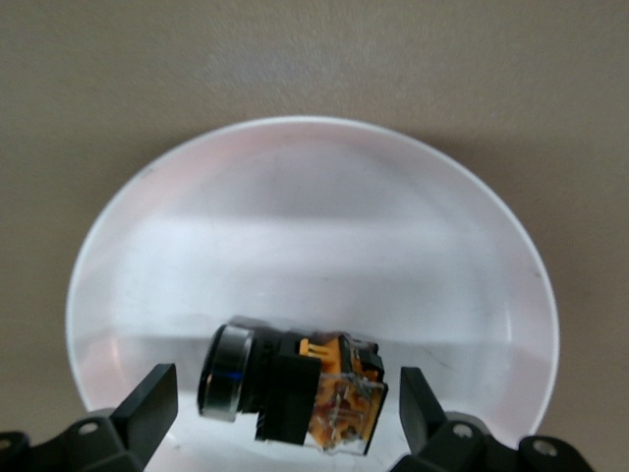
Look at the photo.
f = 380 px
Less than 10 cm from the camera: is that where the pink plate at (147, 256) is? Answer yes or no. No
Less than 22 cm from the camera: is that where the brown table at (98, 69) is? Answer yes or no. Yes
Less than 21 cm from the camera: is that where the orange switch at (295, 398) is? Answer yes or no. Yes
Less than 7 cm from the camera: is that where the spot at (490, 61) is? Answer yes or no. No
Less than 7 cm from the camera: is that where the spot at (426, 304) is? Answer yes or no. No
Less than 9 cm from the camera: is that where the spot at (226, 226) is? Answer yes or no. No
